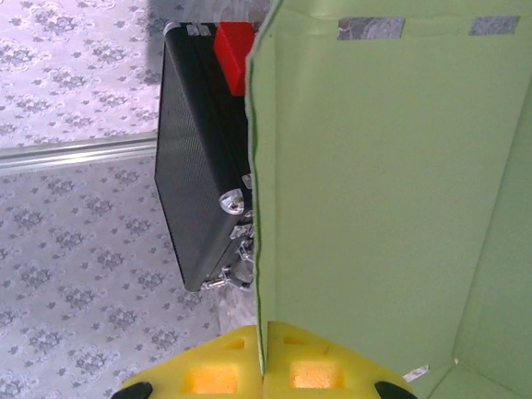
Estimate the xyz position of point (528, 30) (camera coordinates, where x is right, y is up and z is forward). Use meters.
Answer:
(0.096, 0.061, 0.133)

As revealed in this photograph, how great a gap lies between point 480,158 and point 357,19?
0.261ft

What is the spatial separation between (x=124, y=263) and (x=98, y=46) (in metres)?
0.396

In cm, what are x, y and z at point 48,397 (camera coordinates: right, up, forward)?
(-36.2, -33.0, 58.0)

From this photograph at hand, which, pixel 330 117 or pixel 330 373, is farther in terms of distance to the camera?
pixel 330 117

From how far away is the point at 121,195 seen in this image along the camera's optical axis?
0.758 meters

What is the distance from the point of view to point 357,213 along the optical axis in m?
0.142

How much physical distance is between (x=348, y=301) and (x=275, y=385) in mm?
100

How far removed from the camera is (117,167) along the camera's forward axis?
781 mm

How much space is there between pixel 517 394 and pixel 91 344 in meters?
0.652

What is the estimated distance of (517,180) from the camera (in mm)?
152

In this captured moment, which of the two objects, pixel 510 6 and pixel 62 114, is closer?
pixel 510 6

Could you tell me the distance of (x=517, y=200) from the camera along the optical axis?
0.153 metres

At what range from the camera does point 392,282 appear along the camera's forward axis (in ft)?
0.531

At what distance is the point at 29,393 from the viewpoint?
1.882 ft

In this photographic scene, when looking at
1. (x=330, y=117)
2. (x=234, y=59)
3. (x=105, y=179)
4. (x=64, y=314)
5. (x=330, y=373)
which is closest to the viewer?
(x=330, y=373)

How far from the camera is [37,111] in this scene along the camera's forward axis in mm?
629

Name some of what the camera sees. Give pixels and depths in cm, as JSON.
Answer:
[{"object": "black case", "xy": [204, 170], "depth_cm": 30.8}, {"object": "paper box", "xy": [396, 170], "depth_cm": 14.1}]
